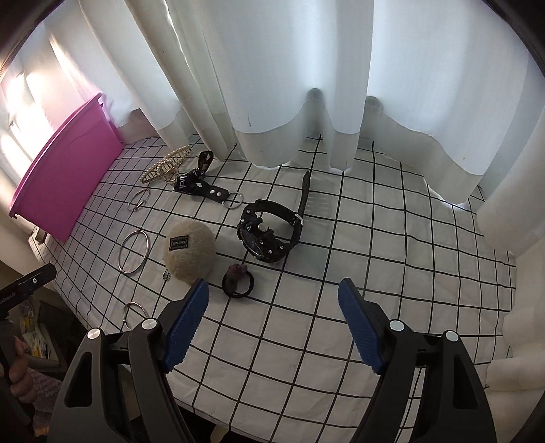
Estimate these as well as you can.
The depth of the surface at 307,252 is 24cm.
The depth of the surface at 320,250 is 24cm.
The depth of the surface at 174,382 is 18cm.
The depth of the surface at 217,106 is 27cm.
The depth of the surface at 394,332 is 7cm.
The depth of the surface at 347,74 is 16cm.
